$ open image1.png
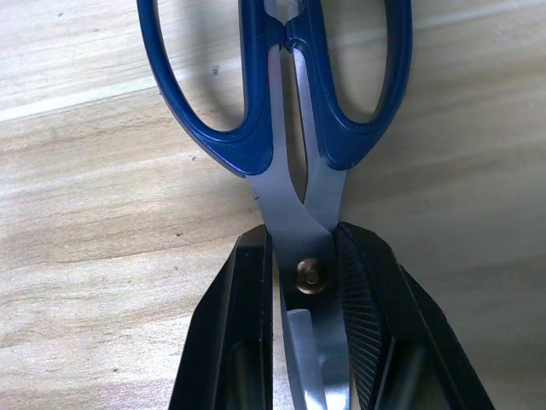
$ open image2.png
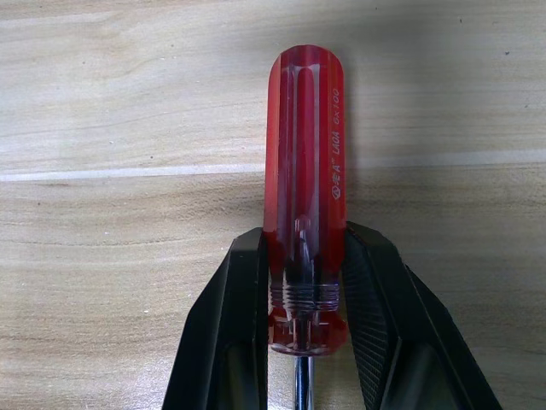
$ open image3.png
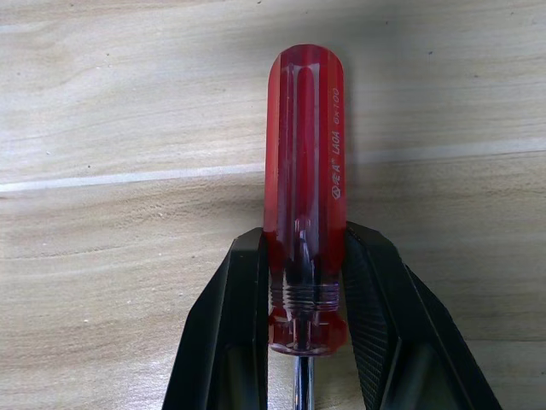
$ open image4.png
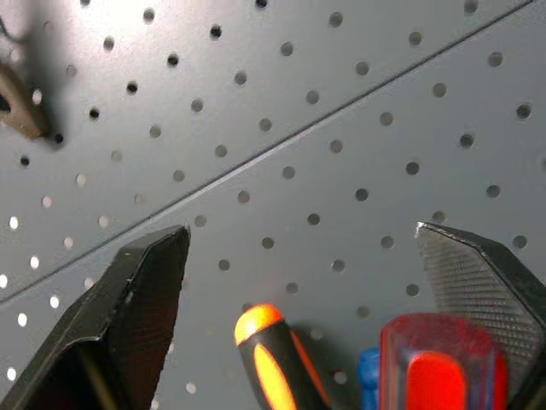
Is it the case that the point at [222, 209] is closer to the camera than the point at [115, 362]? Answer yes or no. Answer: No
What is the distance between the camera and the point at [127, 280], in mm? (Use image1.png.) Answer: 116 mm
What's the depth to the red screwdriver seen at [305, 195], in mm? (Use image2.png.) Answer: 90 mm
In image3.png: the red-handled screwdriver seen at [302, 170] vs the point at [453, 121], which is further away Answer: The point at [453, 121]
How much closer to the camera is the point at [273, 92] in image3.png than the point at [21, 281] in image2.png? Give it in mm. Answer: 25 mm
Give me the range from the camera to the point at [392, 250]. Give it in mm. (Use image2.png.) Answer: 77 mm
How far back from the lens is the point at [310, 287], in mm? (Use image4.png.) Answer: 191 mm
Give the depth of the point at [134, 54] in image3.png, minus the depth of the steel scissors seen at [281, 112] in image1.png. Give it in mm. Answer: 38 mm
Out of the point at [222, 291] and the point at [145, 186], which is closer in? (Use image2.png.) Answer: The point at [222, 291]
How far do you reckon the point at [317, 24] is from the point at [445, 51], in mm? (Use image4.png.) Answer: 68 mm
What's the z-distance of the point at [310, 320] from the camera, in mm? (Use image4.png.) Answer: 192 mm
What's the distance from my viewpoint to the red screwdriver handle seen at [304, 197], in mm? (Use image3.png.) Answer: 91 mm
